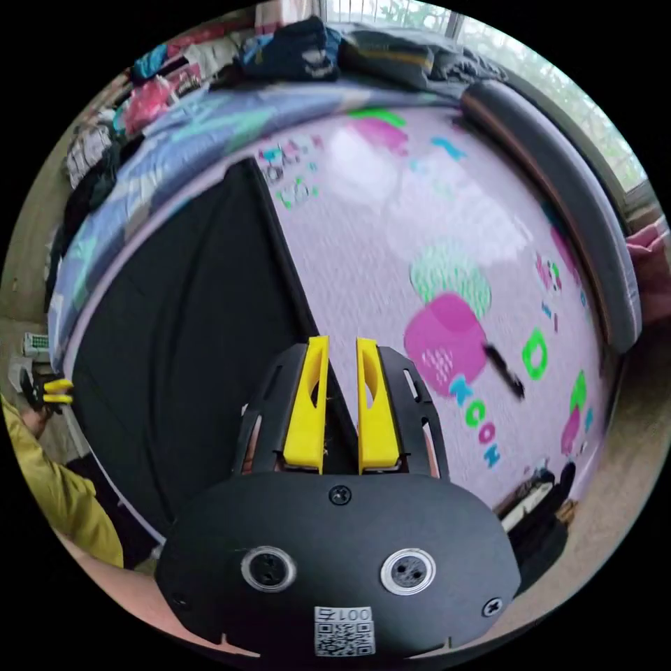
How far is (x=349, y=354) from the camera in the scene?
239 millimetres

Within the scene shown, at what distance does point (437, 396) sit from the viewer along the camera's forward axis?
0.225 meters
